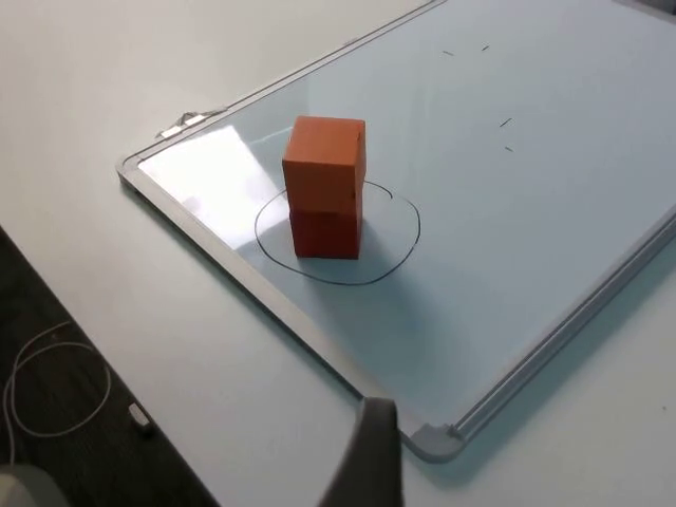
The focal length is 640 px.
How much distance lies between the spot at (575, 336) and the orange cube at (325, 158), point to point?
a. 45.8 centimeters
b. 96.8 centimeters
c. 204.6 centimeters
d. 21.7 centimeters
d

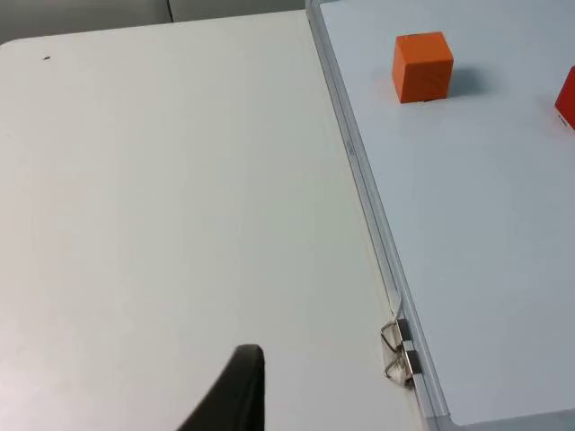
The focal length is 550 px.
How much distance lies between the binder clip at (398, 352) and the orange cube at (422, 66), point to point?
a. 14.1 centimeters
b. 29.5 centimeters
b

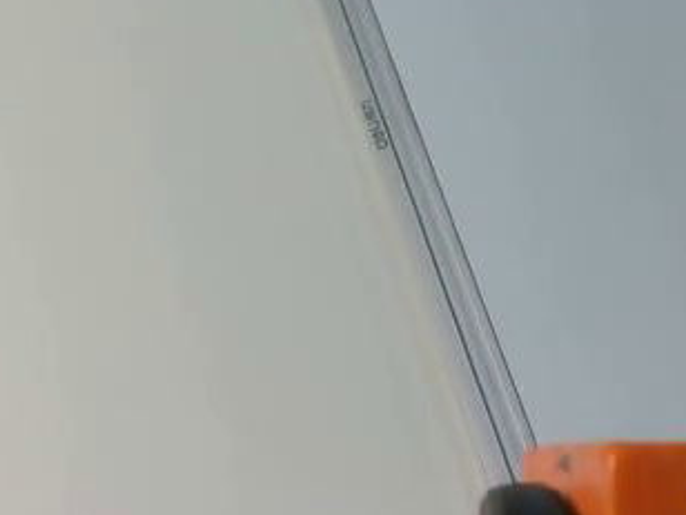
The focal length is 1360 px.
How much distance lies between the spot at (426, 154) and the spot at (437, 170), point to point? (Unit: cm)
0.8 centimeters.

